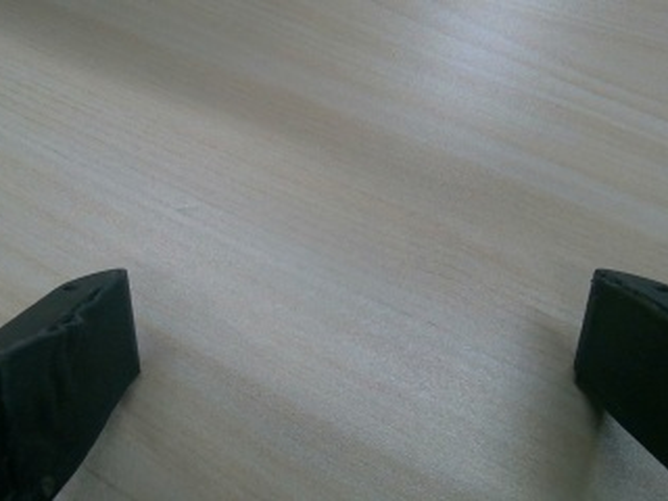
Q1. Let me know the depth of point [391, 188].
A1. 123 millimetres

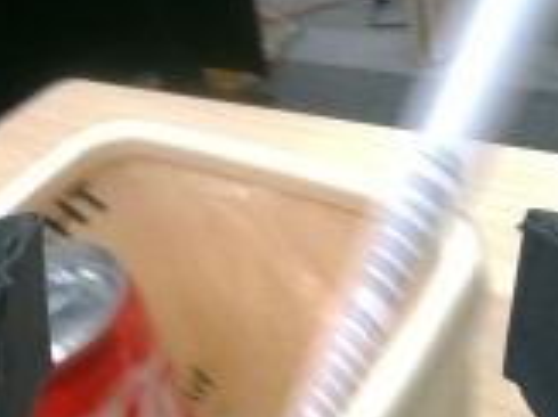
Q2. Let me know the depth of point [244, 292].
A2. 287 millimetres

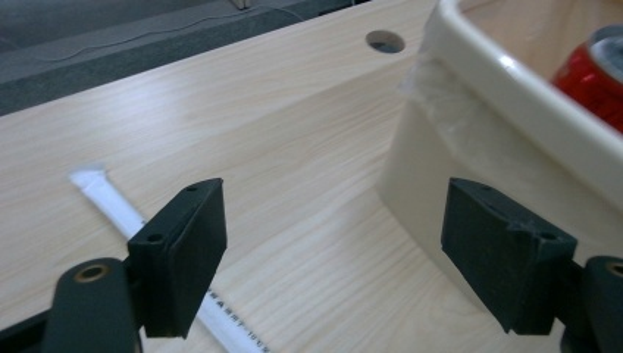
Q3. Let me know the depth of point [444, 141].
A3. 162 millimetres

